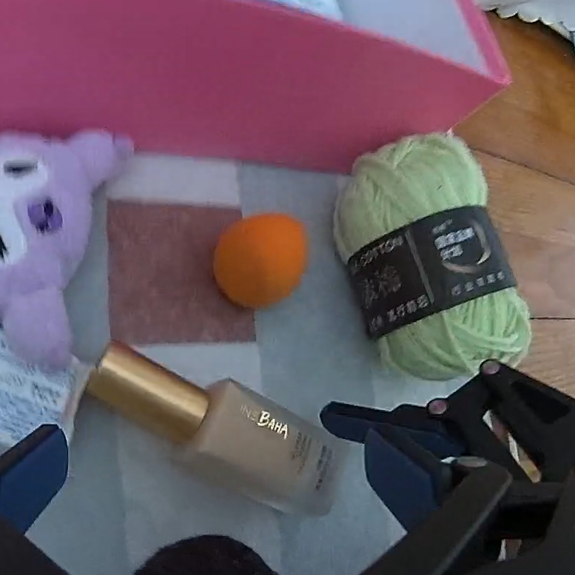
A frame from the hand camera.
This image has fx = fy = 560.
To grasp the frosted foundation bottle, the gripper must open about 4 centimetres.
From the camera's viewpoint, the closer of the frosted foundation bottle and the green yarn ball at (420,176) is the frosted foundation bottle.
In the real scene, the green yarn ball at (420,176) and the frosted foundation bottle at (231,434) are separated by 15 centimetres, point to point.
